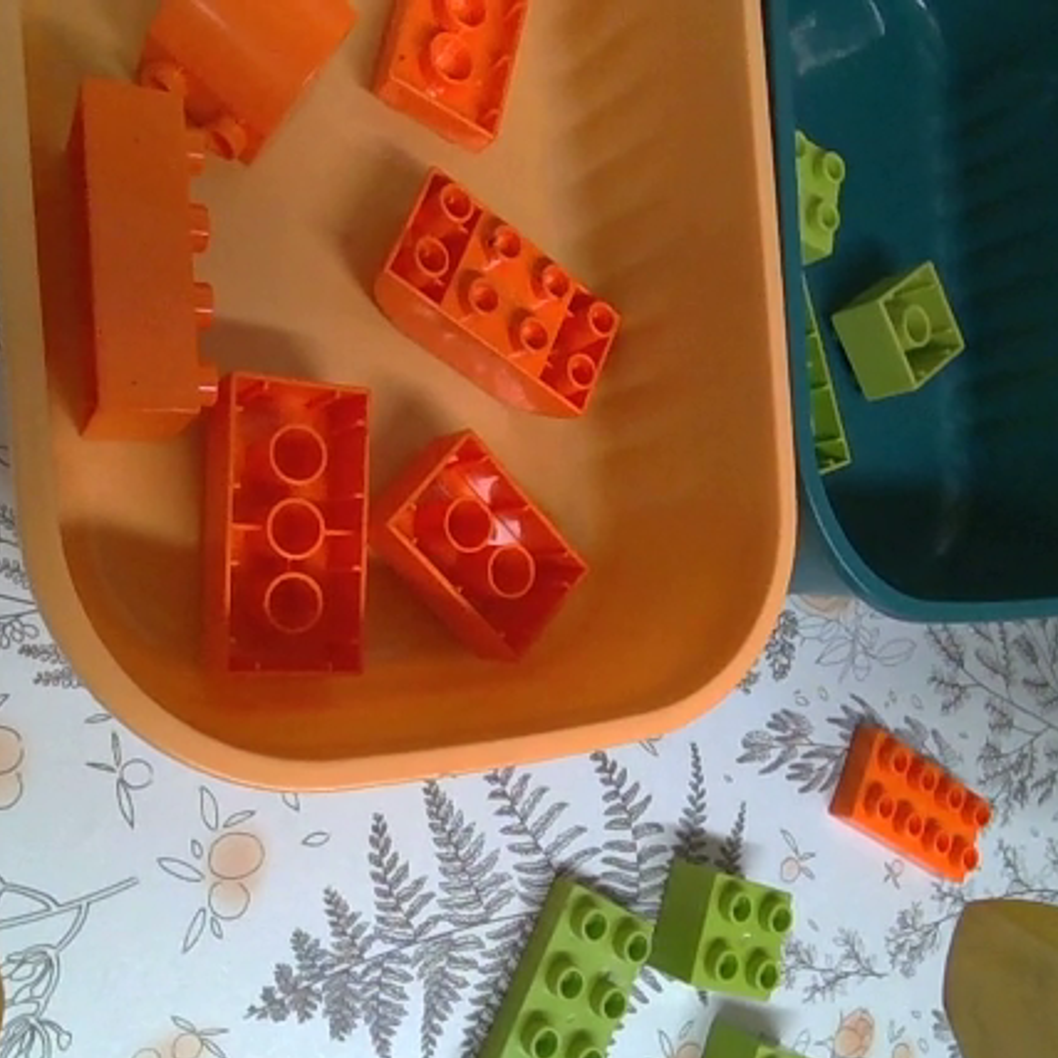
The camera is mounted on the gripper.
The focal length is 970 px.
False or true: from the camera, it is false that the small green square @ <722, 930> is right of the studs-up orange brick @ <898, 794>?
true
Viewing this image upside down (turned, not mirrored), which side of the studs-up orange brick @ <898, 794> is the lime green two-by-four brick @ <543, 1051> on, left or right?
right
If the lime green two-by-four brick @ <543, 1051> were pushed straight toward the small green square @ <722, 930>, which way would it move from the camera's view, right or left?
right
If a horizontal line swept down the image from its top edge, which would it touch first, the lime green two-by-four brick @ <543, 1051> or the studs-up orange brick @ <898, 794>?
the studs-up orange brick
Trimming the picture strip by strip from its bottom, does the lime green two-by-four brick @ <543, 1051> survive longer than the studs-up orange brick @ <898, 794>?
no
